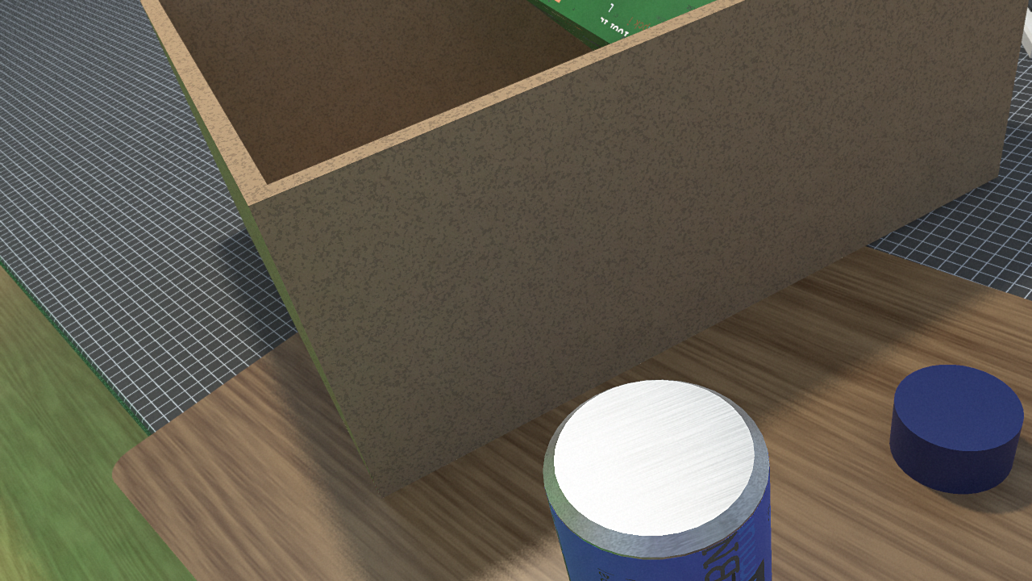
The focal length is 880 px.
the cylinder at pixel (955, 428) depth from viewpoint = 14 inches
depth to pixel (40, 575) = 52 inches
range to pixel (166, 40) = 19 inches
pixel (454, 364) depth value = 16 inches
pixel (1001, 438) vs pixel (447, 463) farther = pixel (447, 463)
the cylinder at pixel (955, 428) / pixel (984, 335) distance = 4 inches
pixel (984, 335) depth (from camera) = 17 inches
